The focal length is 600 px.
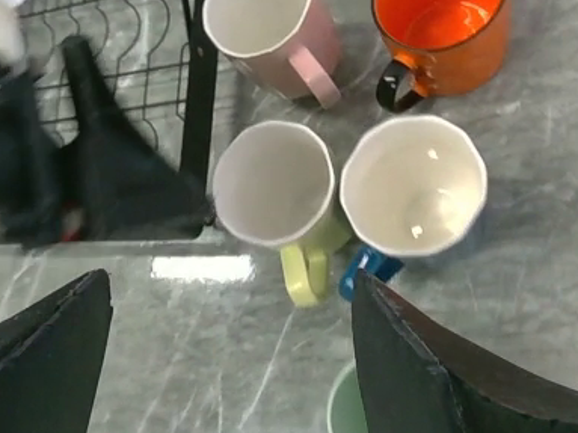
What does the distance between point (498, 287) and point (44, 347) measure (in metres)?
0.375

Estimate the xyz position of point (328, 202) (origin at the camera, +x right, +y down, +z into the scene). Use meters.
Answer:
(0.023, -0.008, 0.360)

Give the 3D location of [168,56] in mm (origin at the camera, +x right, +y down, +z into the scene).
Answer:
(-118, -155, 568)

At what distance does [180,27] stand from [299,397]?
361mm

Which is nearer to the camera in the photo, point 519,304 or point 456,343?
point 456,343

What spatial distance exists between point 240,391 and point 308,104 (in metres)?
0.244

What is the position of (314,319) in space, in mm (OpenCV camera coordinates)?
(19, 80, 465)

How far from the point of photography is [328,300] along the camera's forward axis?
1.524ft

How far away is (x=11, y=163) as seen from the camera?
0.274m

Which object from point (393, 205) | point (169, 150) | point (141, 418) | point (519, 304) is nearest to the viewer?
point (393, 205)

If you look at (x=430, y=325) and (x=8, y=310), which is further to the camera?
(x=8, y=310)

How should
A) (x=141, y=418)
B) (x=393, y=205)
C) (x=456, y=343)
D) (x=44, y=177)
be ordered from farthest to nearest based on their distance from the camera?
(x=141, y=418)
(x=393, y=205)
(x=44, y=177)
(x=456, y=343)

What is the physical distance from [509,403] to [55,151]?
259 millimetres

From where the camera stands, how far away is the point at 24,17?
0.647 m

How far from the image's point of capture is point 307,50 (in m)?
0.404

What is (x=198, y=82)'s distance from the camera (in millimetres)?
487

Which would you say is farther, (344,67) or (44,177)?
(344,67)

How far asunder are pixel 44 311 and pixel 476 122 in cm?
40.1

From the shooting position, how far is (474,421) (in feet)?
0.227

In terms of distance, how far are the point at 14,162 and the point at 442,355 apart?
0.244 meters

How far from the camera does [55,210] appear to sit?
276 millimetres

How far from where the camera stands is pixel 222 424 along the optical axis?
1.549ft

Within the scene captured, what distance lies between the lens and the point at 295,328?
0.469 metres
